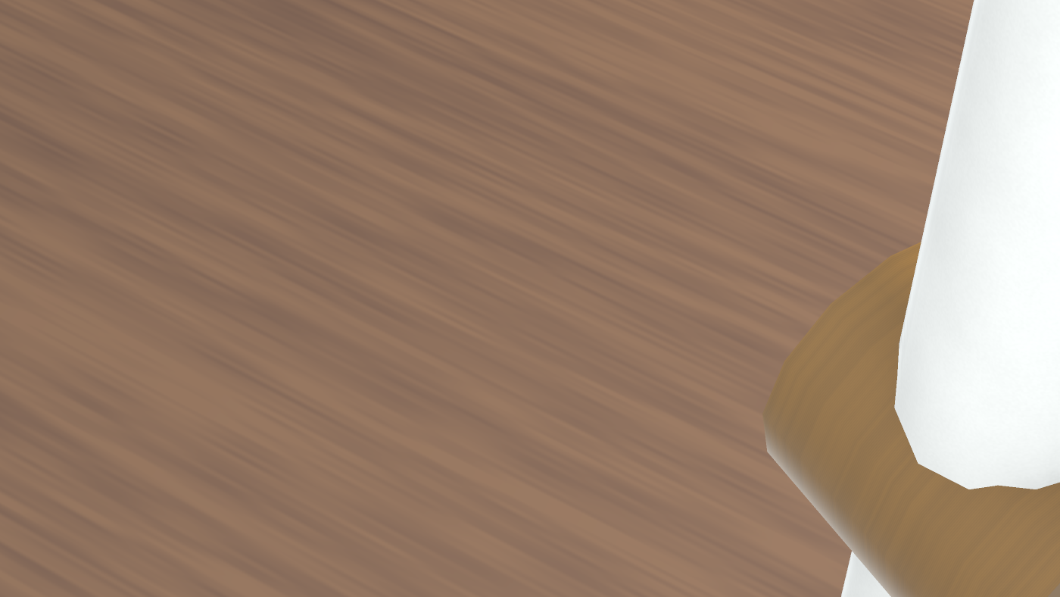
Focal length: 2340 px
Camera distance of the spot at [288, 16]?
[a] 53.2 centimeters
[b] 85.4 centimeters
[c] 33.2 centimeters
[b] 85.4 centimeters

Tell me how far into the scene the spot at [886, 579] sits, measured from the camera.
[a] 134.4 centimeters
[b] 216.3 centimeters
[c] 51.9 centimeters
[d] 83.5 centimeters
[c] 51.9 centimeters

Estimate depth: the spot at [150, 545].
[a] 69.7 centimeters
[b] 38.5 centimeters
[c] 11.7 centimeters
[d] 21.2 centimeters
[a] 69.7 centimeters

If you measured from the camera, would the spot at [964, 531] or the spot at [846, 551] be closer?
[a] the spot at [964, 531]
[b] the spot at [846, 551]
[a] the spot at [964, 531]

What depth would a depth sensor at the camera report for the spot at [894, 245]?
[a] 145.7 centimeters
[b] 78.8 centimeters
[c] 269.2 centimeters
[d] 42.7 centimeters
[b] 78.8 centimeters

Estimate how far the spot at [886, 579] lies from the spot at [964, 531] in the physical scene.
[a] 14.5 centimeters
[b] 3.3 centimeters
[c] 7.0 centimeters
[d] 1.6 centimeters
[b] 3.3 centimeters

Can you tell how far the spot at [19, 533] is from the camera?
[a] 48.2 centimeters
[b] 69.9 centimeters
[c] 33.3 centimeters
[b] 69.9 centimeters

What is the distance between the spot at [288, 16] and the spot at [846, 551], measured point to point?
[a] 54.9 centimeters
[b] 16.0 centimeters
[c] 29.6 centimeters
[c] 29.6 centimeters

